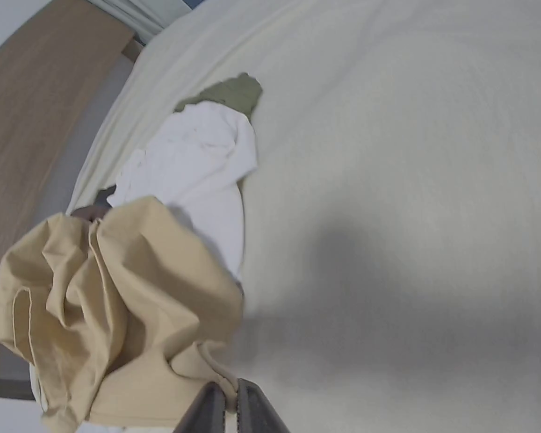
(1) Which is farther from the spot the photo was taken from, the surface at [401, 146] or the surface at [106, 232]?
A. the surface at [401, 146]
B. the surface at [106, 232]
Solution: A
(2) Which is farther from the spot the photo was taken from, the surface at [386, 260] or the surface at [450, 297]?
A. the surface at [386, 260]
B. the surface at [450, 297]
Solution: A
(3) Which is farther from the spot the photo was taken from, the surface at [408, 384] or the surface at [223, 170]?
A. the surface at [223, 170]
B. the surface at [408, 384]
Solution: A
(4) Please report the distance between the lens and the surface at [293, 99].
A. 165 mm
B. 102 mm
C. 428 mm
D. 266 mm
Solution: D
